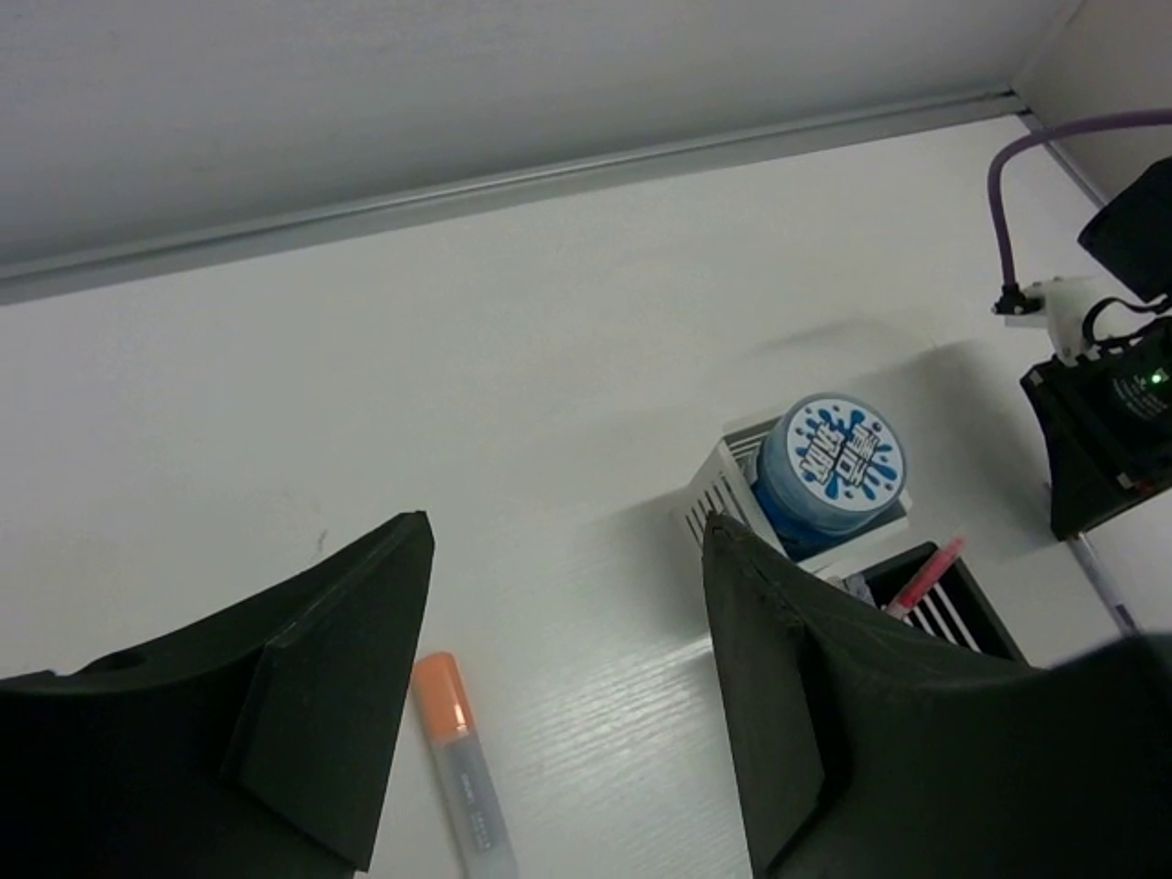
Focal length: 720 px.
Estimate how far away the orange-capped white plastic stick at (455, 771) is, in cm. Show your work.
Actual span ≈ 2.3 cm
Opposite edges: (440, 776), (484, 763)
Span in pixels = √((484 - 440)² + (776 - 763)²) = 46 px
Depth = focal length · actual span / span in pixels = 720 · 2.3 / 46 = 36.0 cm
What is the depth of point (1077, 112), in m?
0.763
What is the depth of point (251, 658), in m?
0.076
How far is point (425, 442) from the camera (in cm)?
45.4
